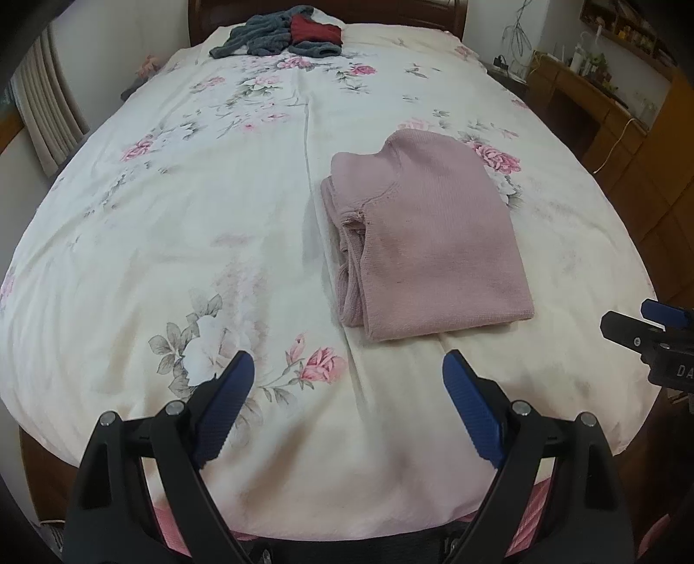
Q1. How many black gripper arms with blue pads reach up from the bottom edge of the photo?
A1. Two arms

Q2. Would you say the floral quilt near (173, 242) is behind pixel (312, 62), depth-wise, from the camera's view? Format: JSON
A2. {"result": false}

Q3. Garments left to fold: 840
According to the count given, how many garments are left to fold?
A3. There are 840 garments left to fold.

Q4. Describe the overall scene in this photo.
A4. The photo shows a bedroom with a bed covered in pale bedding printed with pink flowers. A folded pink knitted garment lies on the bed, and dark and red clothing is heaped near the headboard. Wooden furniture stands along the right side, and black gripper parts with blue pads are visible in the foreground.

Q5. I'd like the distance from the camera to pixel (444, 412). (in centimeters) No need to be exact. Format: JSON
A5. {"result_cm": 24}

Q6. What's the camera depth reading for pixel (492, 324) (centimeters)? No need to be exact. Format: JSON
A6. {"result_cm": 26}

Q7. How far into the scene is the pink sweater near (433, 242), counting from the camera (centimeters)? No need to be exact. Format: JSON
A7. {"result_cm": 27}

